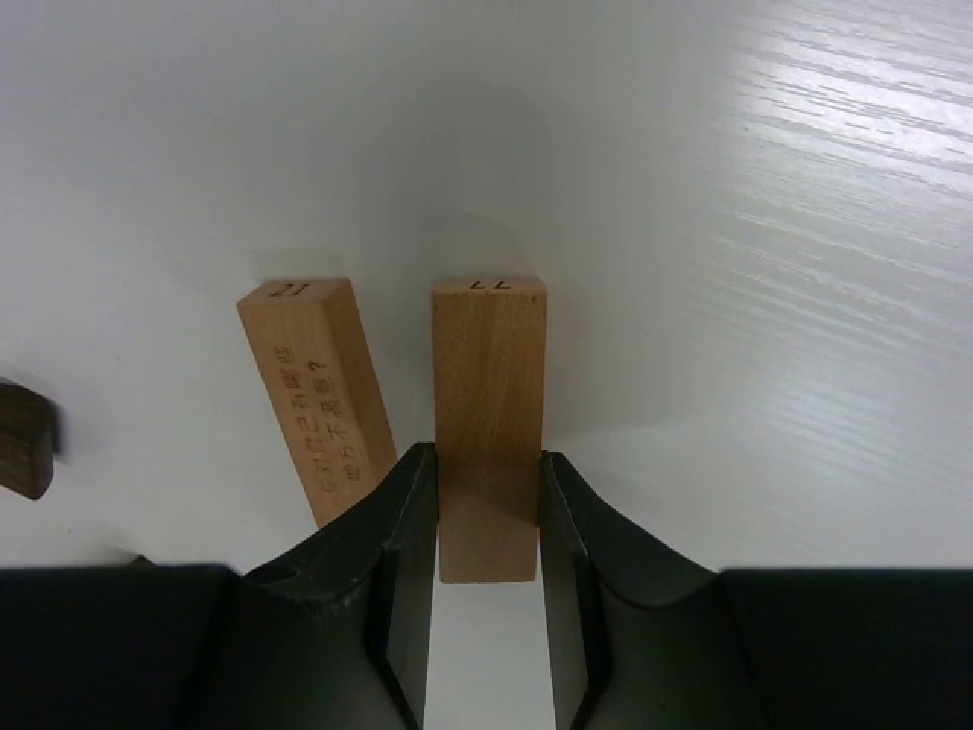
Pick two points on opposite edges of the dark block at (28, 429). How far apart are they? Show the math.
Real span ≈ 3.7 cm
Opposite edges: (28, 390), (28, 498)
Span in the image = 498 − 390 = 108 px
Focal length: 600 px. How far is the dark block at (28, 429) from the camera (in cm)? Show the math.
Distance = focal length × real span ÷ span in the image = 600 × 3.7 ÷ 108 = 20.6 cm
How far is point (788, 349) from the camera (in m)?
0.131
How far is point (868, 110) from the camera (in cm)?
10.6
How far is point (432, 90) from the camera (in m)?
0.121
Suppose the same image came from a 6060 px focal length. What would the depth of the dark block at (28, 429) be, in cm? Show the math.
Distance = focal length × real span ÷ span in the image = 6060 × 3.7 ÷ 108 = 207.6 cm
